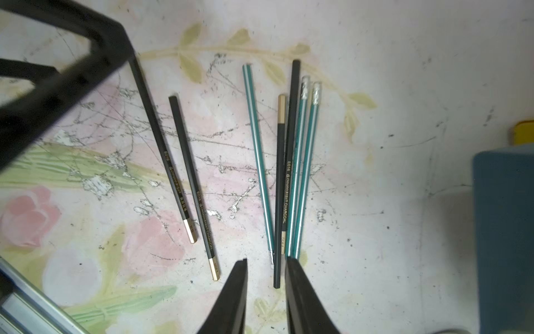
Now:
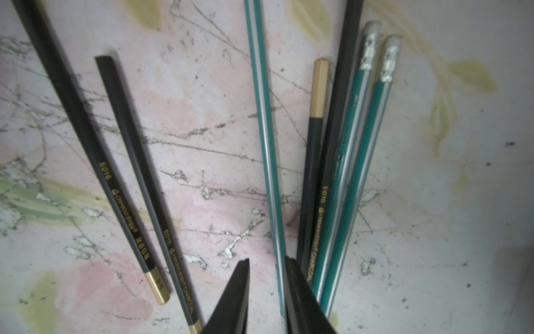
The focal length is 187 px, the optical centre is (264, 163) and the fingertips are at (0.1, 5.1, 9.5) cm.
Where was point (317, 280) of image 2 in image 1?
[289, 223]
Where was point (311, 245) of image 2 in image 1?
[283, 199]
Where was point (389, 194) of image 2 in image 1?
[328, 167]
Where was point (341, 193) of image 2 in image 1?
[299, 166]
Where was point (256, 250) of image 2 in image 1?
[252, 205]
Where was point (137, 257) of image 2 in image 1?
[179, 209]
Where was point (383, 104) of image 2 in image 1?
[315, 115]
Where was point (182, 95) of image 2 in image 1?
[210, 114]
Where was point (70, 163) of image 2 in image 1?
[145, 153]
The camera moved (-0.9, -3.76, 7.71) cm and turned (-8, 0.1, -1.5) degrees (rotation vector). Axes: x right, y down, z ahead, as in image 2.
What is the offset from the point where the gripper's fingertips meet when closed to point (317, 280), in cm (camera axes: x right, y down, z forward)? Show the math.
Match in image 1: (289, 223)
Lens distortion: small
Without the rotation = (289, 223) rotated by (8, -0.1, 1.5) degrees = (287, 196)
Disparity in y = 196 - 280 = -84 px
Pixels from centre = 196 - 163 = 33 px
Depth = (focal length * move down - pixels from centre * move ahead) / disparity = (187 * (-3.76) - 33 * 7.71) / (-84) = (-703.12 - 254.43) / (-84) = -957.55 / (-84) = 11.4 cm
Right of the camera ≈ 3.3 cm
Down from the camera ≈ 6.7 cm
From the fingertips = (right, down, depth) - fingertips = (3.3, 6.7, 11.4) - (0.1, 5.1, 9.5) = (3.2, 1.6, 1.9) cm
Would the fingertips close on that exact spot? no
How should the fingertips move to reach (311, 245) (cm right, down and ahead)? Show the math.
Match in image 1: (283, 199)
Lens distortion: small
Without the rotation = (283, 199) rotated by (8, -0.1, 1.5) degrees = (282, 173)
Disparity in y = 173 - 245 = -72 px
Pixels from centre = 173 - 163 = 10 px
Depth = (focal length * move down - pixels from centre * move ahead) / disparity = (187 * (-3.76) - 10 * 7.71) / (-72) = (-703.12 - 77.1) / (-72) = -780.22 / (-72) = 10.8 cm
Right of the camera ≈ 2.7 cm
Down from the camera ≈ 4.4 cm
From the fingertips = (right, down, depth) - fingertips = (2.7, 4.4, 10.8) - (0.1, 5.1, 9.5) = (2.6, -0.7, 1.3) cm
Would the fingertips close on that exact spot? maybe
